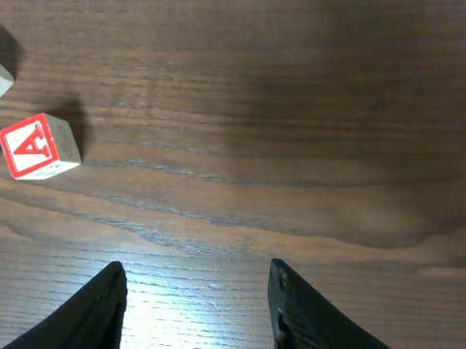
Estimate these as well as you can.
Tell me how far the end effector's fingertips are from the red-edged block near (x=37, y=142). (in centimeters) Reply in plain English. Estimated at 12.8 centimeters.
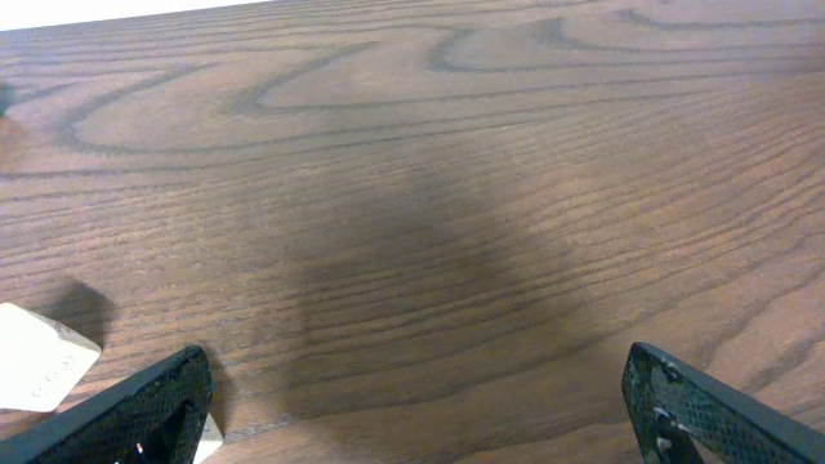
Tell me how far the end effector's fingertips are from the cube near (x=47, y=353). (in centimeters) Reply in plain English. Estimated at 15.7 centimeters.
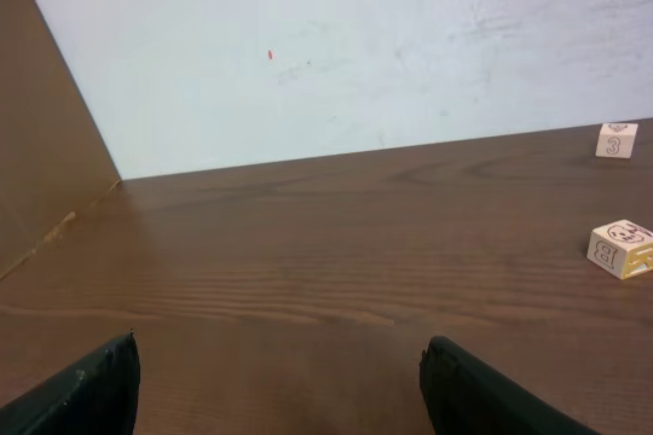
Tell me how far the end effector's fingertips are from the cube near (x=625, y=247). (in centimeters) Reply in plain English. Estimated at 30.9 centimeters.
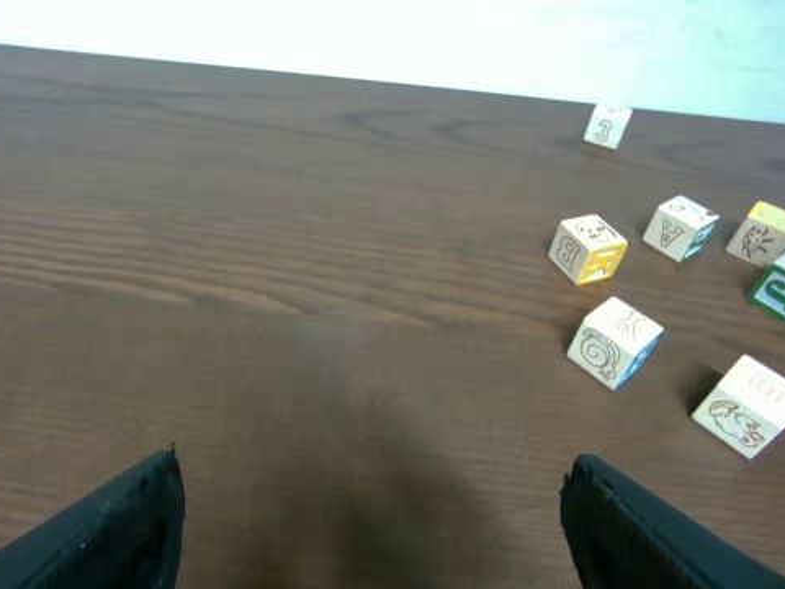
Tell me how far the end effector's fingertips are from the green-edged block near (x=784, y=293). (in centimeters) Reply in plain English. Estimated at 33.5 centimeters.
